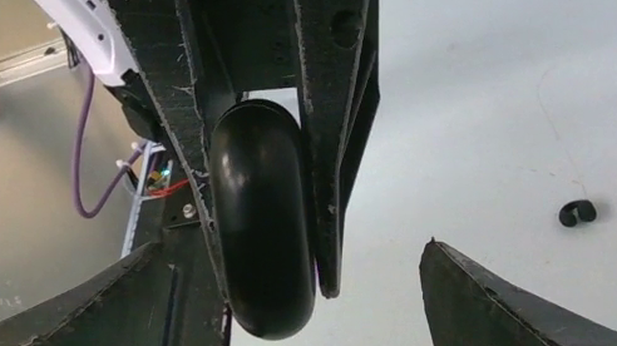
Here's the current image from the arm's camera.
Does the black earbud near [578, 212] lie closer than 860 mm to the tips of the claw? Yes
